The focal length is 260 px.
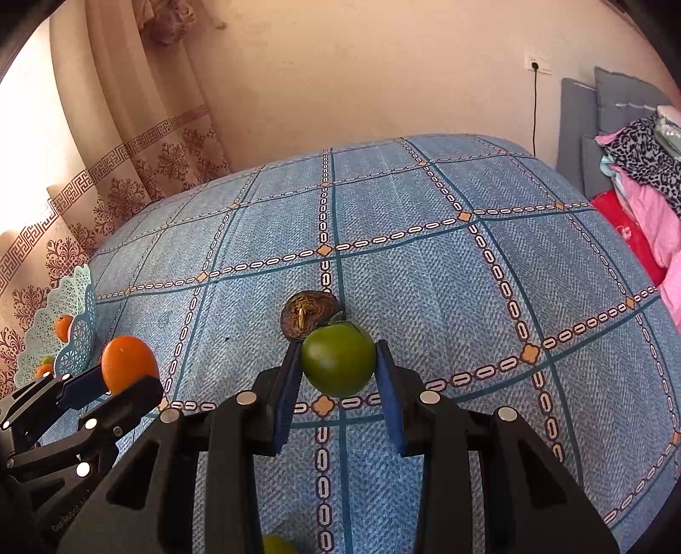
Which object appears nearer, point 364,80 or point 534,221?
point 534,221

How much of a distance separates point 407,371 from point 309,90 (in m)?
1.10

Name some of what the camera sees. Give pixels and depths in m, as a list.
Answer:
- green tomato (339, 360): 0.105 m

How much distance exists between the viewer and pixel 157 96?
0.50m

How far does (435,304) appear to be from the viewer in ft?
0.54

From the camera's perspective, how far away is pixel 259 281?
21.9cm

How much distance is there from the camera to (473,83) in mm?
770

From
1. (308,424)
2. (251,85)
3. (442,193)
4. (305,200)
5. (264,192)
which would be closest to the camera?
(308,424)

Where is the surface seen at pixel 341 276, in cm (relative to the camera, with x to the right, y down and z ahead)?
(0.2, -0.4, 20.3)

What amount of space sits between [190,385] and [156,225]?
323mm

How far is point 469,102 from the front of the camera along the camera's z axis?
0.83 metres

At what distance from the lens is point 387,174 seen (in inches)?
11.88

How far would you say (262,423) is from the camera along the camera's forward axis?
71mm

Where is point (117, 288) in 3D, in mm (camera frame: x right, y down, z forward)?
(-302, 10, 263)

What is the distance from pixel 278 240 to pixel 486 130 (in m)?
1.19

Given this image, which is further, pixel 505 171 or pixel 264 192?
pixel 264 192

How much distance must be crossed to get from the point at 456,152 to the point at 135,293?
0.46m

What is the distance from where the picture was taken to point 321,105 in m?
0.89
